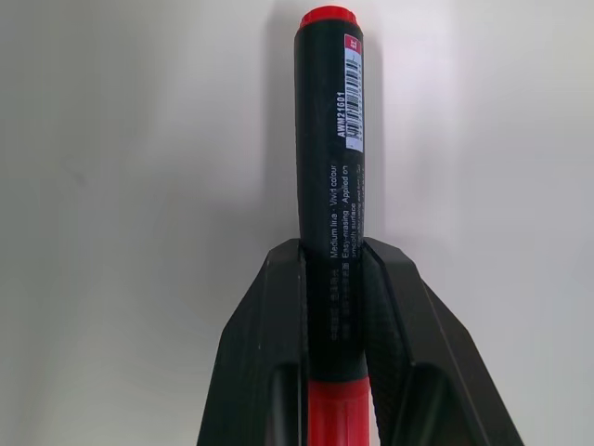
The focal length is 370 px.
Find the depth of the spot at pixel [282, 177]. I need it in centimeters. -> 10.8 cm
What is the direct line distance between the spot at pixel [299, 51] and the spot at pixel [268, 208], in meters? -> 0.043 m
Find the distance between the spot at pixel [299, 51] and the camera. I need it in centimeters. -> 8.7 cm
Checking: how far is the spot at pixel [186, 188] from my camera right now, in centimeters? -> 10.9 cm
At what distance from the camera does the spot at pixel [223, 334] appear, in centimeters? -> 6.4 cm
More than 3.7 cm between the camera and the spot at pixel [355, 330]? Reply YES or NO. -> YES
